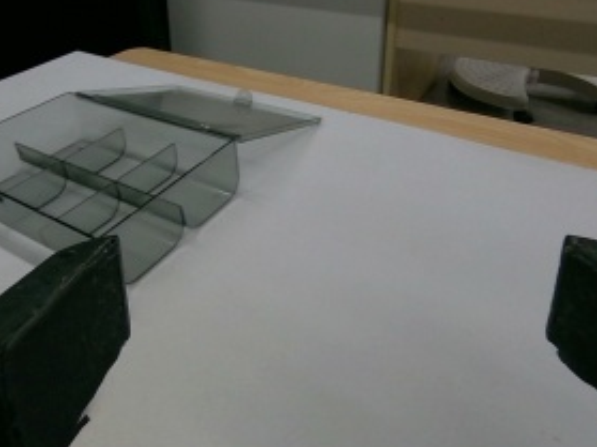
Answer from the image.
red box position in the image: No red box visible
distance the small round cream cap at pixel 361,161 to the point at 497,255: Not in this picture
distance camera to the box at pixel 84,174: 335 mm
